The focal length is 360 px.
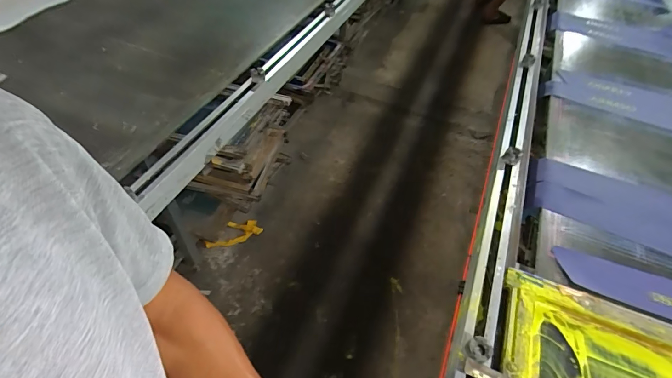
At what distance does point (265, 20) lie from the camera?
3.952ft

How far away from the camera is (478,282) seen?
2.098ft

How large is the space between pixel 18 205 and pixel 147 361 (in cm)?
15.0

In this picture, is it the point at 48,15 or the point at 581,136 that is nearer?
the point at 581,136

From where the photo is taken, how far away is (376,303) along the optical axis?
140.8 cm

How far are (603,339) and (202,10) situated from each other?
1381 mm

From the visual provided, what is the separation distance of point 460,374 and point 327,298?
35.27 inches

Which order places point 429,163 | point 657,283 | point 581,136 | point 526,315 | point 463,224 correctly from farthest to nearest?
point 429,163 → point 463,224 → point 581,136 → point 657,283 → point 526,315

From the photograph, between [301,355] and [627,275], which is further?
[301,355]

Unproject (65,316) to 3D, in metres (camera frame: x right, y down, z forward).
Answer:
(-0.152, 0.071, 0.200)

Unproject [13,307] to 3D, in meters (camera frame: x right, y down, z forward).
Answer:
(-0.160, 0.059, 0.177)

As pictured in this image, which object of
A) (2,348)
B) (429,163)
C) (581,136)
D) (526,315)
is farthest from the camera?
(429,163)

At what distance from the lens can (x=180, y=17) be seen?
1.16 metres

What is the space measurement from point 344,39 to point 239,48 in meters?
1.03

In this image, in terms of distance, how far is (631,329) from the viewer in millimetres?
598

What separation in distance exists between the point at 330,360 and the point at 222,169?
2.627ft

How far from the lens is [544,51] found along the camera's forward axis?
4.475ft

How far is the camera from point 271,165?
1544 millimetres

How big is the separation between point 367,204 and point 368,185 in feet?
0.43

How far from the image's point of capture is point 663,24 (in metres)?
1.29

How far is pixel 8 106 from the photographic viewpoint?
0.20m

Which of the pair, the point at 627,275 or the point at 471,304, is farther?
the point at 627,275

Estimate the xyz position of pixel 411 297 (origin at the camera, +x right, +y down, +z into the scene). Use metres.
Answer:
(0.298, 0.431, 1.412)
